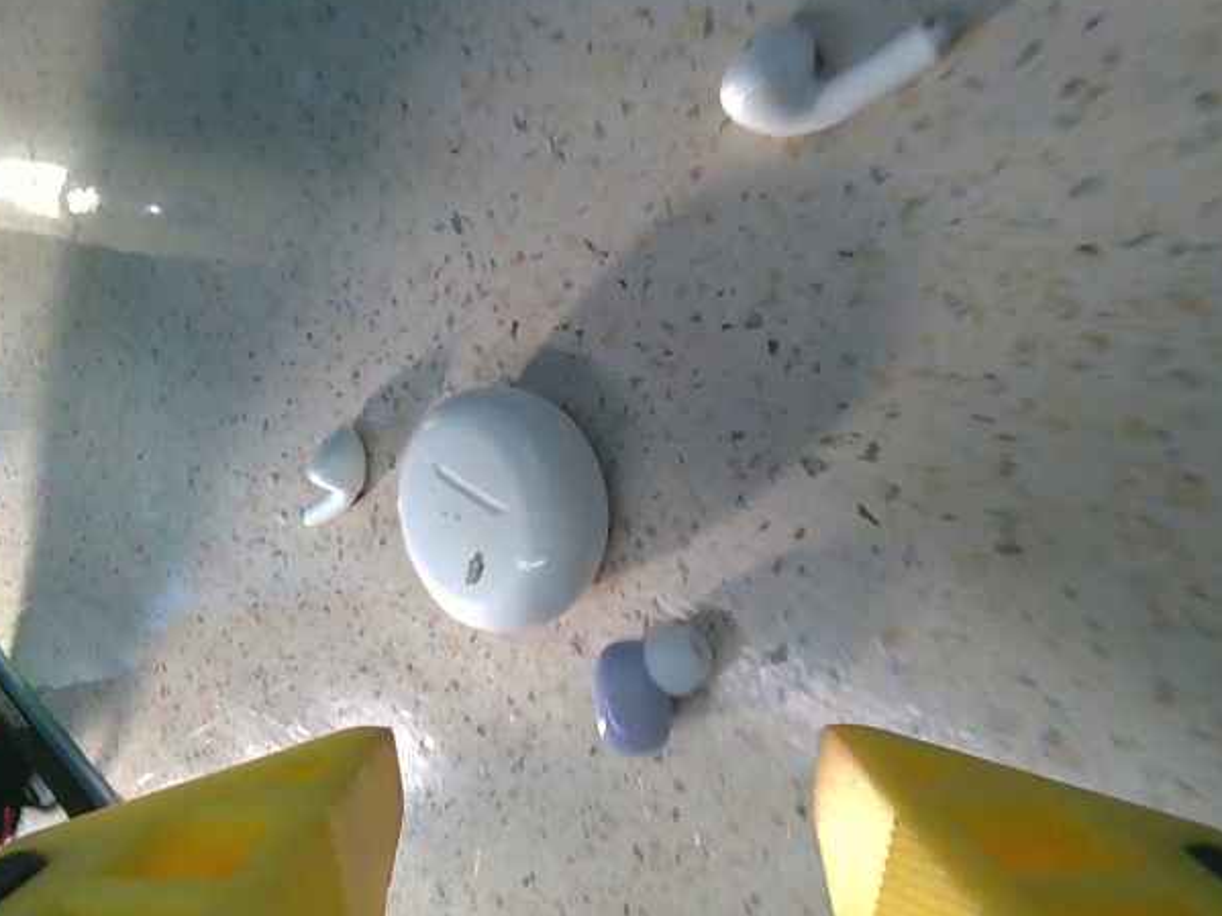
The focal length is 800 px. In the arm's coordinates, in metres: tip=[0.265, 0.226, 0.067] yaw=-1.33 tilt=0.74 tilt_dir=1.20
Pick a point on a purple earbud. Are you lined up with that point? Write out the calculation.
Purple earbud: at (627, 708)
Where the gripper would land if it went straight down: (800, 654)
Error right in the picture ≈ -0.028 m
Error up in the picture ≈ -0.012 m
Picture right, in the arm's axes = (cos(yaw), sin(yaw)) = (cos(-1.33), sin(-1.33)) = (0.238, -0.971)
Picture up, in the arm's axes = (-sin(yaw), cos(yaw)) = (0.971, 0.238)
Move = error right × picture right + error up × picture up = -0.028 × (0.238, -0.971) + (-0.012) × (0.971, 0.238) = (-0.018, 0.024) m
New position = tip + move = (0.265, 0.226) + (-0.018, 0.024) = (0.247, 0.250) m
Distance to move = √((-0.018)² + 0.024²) = 0.030 m
Lined up (within 0.02 m)? 0.030 ≥ 0.02, so no
